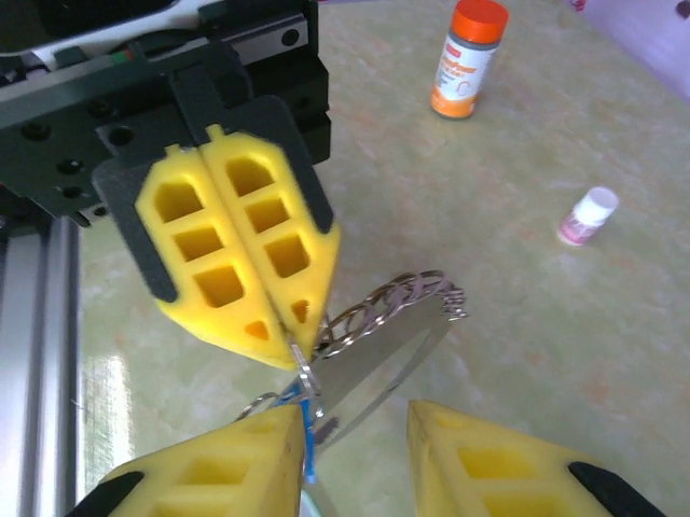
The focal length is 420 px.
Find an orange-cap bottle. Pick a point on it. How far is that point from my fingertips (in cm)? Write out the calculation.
Where the fingertips would meet: pixel (355, 423), depth ≈ 9.3 cm
Orange-cap bottle: pixel (480, 21), depth ≈ 38.3 cm
Ahead = object depth - fingertip depth = 38.3 - 9.3 = 29.0 cm
Right of the fingertips ≈ 12.0 cm
Down from the fingertips ≈ -25.6 cm
Total distance = √(ahead² + right² + down²) = √(29.0² + 12.0² + (-25.6)²) = 40.5 cm
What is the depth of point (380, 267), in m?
0.353
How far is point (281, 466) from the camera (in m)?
0.070
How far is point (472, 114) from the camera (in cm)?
47.9
